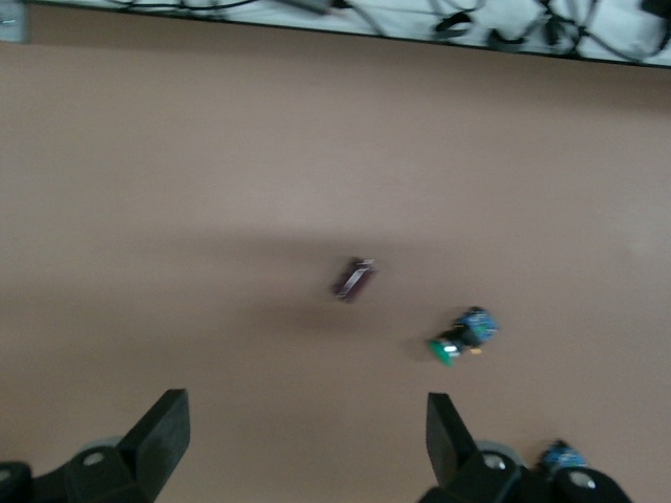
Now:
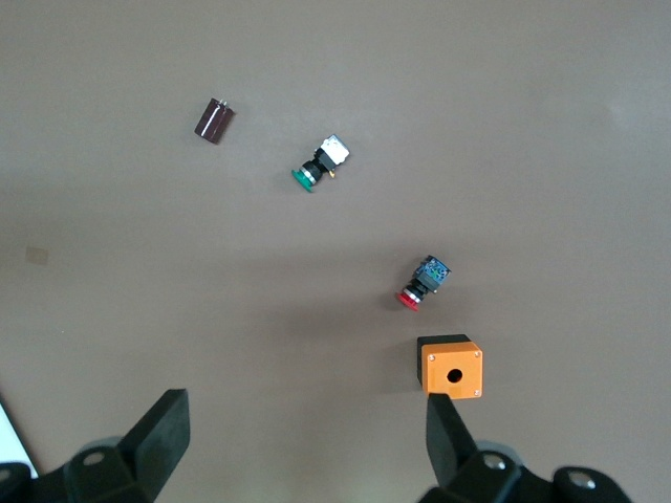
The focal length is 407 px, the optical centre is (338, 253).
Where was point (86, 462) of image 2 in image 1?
on the gripper
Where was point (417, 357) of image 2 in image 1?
out of view
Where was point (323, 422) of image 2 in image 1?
out of view
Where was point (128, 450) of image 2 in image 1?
on the gripper
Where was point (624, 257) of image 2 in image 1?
out of view
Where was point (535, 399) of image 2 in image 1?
out of view
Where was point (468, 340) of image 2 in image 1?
out of view
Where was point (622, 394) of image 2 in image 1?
out of view
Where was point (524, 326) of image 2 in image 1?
out of view
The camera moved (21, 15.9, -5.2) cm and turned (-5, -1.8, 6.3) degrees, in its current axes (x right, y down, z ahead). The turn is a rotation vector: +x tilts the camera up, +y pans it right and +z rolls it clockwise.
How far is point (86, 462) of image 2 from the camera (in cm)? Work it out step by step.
In image 1: it moves with the camera, so can't triangulate
Depth by eye ≈ 10.5 cm
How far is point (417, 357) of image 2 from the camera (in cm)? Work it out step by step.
In image 1: out of view, so can't triangulate
Depth by eye ≈ 62.0 cm
